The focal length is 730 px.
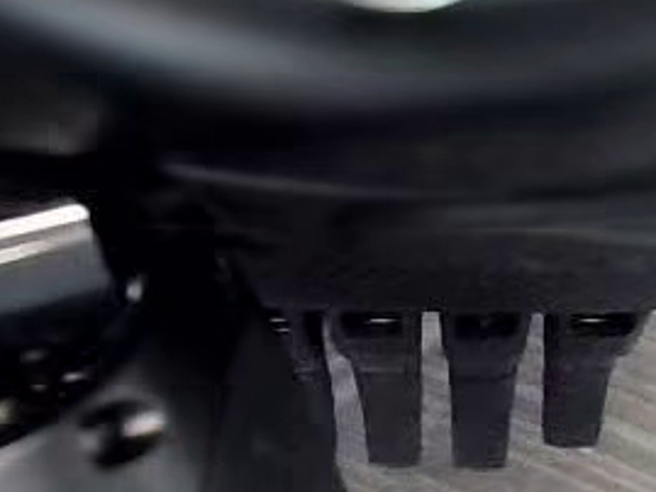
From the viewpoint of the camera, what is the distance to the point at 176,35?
5.3cm

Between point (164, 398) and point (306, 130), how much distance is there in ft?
0.07

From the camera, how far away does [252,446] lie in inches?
2.42

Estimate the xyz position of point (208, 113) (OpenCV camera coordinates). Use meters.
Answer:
(-0.008, -0.009, 0.056)

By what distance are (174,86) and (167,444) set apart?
0.083 ft

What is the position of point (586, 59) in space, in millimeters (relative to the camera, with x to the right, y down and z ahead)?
(18, -13, 52)

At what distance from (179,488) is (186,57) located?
30mm

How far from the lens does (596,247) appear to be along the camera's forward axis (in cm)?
7.2

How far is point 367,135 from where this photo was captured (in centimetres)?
5.7

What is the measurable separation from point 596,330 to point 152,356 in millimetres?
93

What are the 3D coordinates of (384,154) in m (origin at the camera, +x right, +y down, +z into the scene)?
(0.004, -0.007, 0.058)

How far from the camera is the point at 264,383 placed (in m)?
0.07

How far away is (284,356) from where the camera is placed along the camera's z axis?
7.1cm

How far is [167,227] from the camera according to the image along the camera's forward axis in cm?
6.5

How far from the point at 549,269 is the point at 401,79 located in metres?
0.03

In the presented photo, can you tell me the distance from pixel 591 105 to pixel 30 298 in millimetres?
43

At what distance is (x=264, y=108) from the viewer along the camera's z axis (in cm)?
5.6

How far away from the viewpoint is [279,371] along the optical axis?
0.07 metres
